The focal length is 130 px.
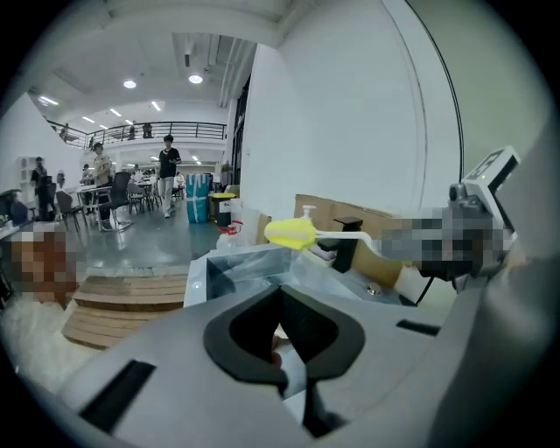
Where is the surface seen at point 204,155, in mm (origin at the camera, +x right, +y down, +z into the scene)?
(-3531, -3150, 5384)

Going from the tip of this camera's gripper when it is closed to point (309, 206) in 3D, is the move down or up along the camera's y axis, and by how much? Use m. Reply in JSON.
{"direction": "up", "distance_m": 0.112}

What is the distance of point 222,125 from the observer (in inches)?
205.15

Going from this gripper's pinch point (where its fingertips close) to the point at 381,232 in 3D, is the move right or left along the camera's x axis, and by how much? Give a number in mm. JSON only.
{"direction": "right", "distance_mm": 308}

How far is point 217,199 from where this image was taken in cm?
222.9

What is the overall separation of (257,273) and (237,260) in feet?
0.36

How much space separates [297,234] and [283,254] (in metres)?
0.36

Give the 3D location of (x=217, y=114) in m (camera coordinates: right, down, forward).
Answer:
(-2.909, -5.101, 4.888)

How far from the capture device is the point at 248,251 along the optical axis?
1.541 ft

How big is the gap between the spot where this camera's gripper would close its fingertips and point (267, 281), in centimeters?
43.7

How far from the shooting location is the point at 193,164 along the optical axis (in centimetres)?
525.0

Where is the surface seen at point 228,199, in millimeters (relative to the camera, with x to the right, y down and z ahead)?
(-900, -408, 2268)

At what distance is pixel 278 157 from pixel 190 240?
67.18 inches

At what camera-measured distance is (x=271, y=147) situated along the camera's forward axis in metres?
1.12

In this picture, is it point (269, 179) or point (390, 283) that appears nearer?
point (390, 283)

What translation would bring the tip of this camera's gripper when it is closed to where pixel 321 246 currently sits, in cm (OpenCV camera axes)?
(9.6, 0.7, 20.0)

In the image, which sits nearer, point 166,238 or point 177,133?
point 166,238

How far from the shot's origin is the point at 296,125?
0.76 metres

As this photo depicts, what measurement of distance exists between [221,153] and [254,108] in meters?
4.97

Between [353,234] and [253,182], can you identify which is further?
[253,182]

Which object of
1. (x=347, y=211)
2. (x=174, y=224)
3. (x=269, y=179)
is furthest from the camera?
(x=174, y=224)

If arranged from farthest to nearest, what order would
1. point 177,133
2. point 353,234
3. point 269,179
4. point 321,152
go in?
point 177,133 > point 269,179 > point 321,152 > point 353,234

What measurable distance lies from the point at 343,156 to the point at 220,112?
7299 mm

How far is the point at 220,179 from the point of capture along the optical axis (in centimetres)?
500.5

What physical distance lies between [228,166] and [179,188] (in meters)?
2.37

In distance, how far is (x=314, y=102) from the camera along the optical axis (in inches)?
22.99

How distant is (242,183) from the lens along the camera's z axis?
220.7 cm
